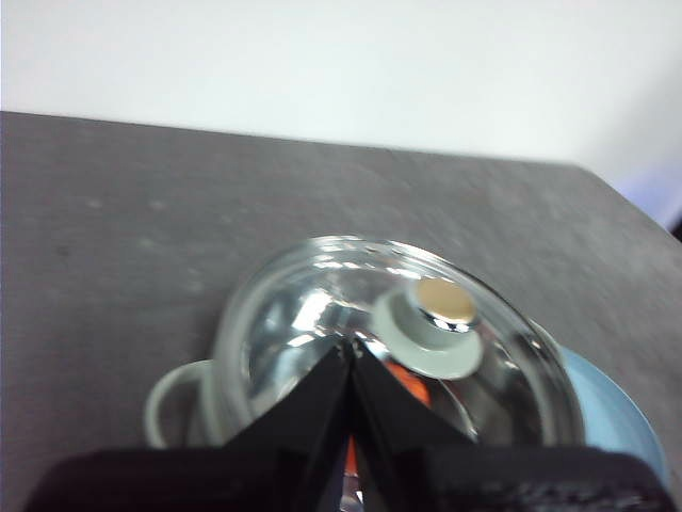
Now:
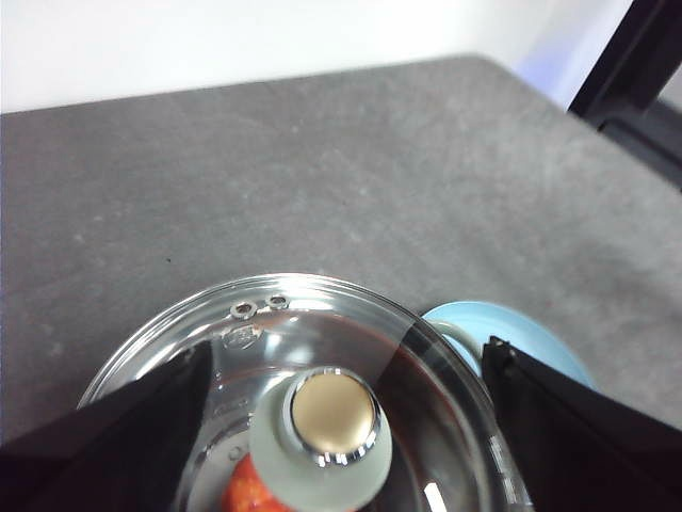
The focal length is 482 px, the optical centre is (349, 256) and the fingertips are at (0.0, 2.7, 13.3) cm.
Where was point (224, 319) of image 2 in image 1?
[356, 256]
